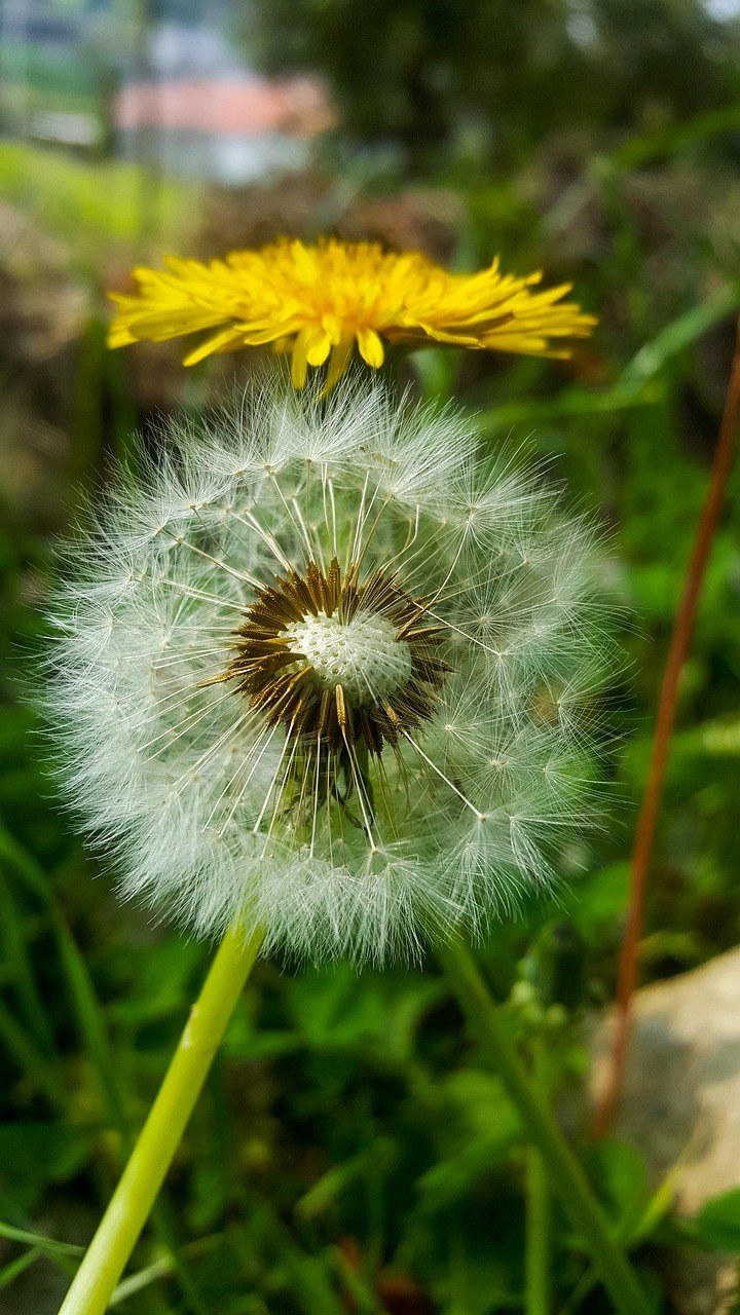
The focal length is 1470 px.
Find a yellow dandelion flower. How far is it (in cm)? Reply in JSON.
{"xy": [341, 305], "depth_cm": 12.5}
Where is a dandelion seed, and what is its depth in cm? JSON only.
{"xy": [329, 676], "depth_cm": 12.0}
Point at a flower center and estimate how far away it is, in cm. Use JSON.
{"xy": [337, 658], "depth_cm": 12.0}
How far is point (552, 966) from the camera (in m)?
0.141
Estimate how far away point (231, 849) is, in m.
0.121
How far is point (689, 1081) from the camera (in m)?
0.165
